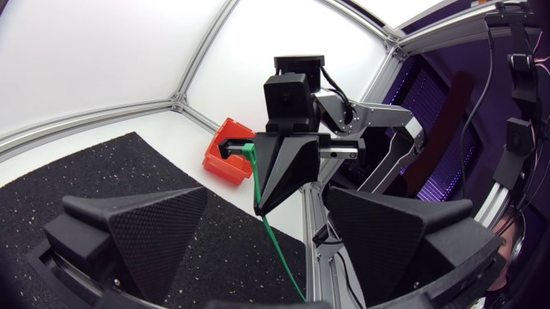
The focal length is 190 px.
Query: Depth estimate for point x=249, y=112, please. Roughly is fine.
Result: Roughly 82 cm.
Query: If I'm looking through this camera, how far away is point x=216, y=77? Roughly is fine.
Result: Roughly 80 cm.
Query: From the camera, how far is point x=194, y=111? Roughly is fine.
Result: Roughly 83 cm.
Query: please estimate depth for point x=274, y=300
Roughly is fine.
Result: Roughly 27 cm.
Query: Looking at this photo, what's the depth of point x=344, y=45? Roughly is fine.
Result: Roughly 69 cm.
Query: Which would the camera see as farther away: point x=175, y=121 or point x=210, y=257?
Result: Point x=175, y=121.
